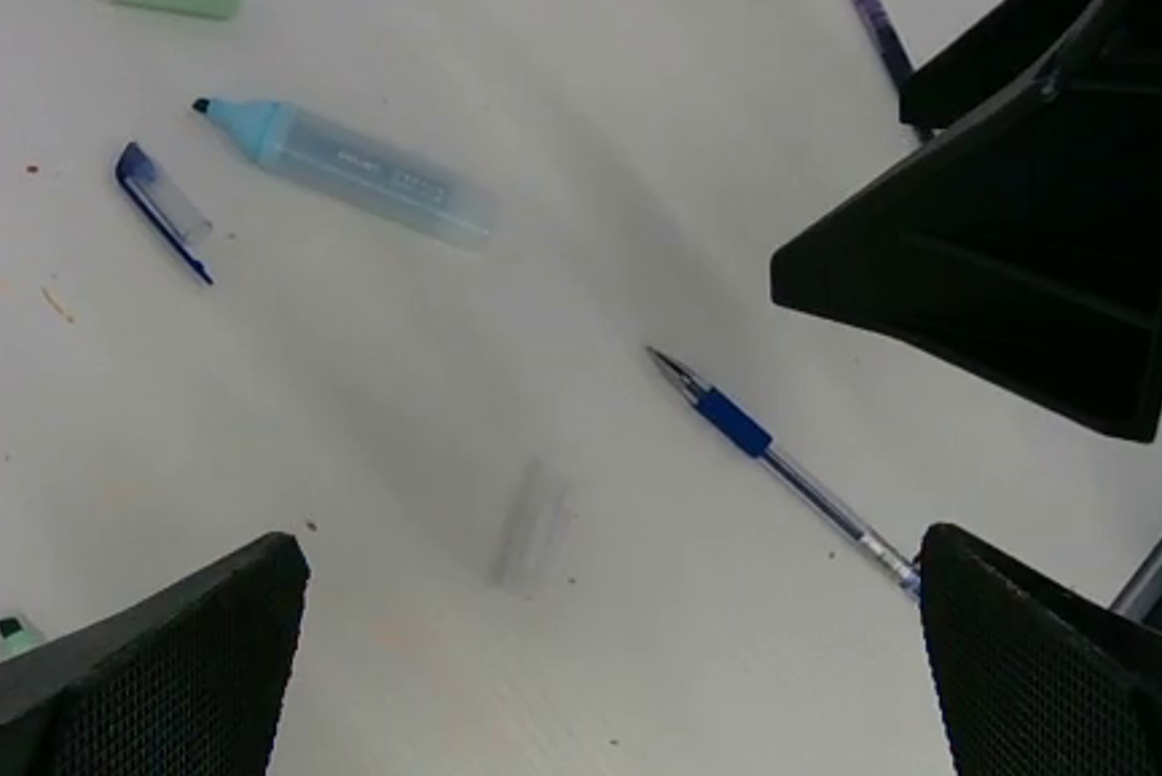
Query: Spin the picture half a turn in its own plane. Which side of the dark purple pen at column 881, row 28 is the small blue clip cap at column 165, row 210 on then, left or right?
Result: right
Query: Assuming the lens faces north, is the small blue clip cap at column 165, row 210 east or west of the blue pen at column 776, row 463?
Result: west
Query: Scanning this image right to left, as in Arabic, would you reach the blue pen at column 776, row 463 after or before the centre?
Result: before
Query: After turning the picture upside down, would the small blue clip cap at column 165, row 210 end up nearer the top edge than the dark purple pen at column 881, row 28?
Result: yes
